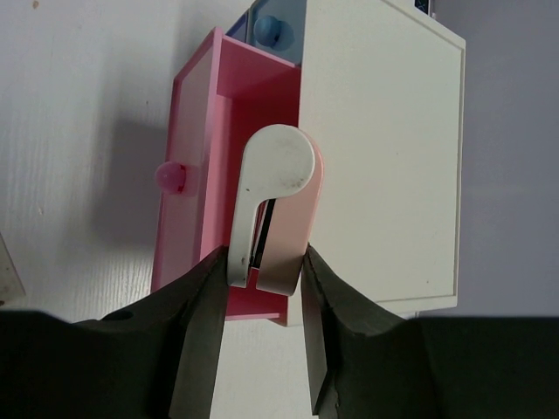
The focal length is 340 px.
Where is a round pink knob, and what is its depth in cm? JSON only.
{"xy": [171, 172], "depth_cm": 19.1}
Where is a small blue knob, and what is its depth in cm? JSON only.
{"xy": [266, 26], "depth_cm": 22.7}
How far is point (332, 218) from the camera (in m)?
0.207
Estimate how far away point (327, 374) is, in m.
0.071
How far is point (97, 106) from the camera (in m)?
0.281
